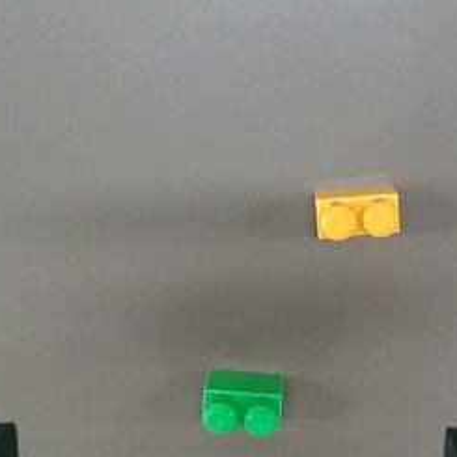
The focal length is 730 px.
Quick one: is the yellow block at (346, 213) under 2.7 inches wide? Return a boolean.
=> true
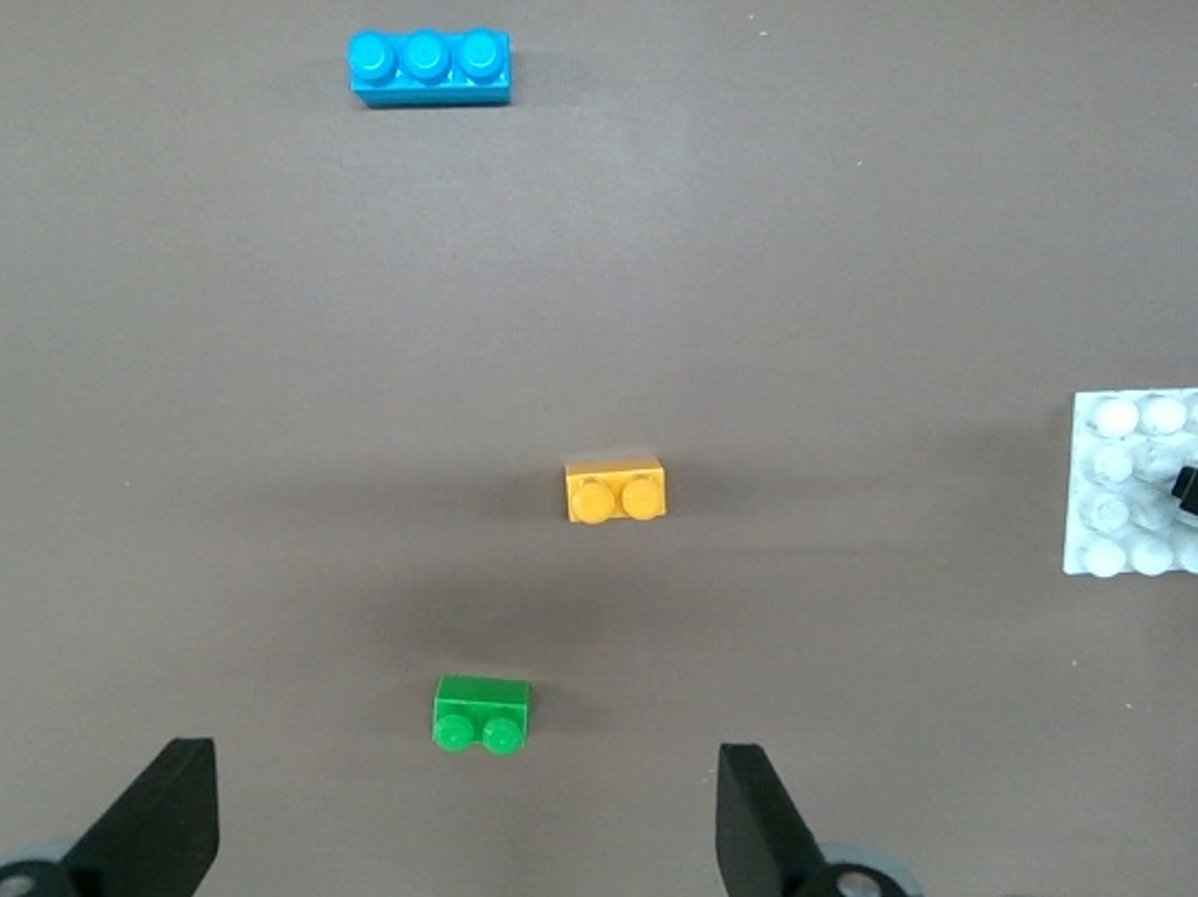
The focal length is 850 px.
Quick one: is the green brick at (477, 707) under 2 inches wide? Return a boolean.
=> false
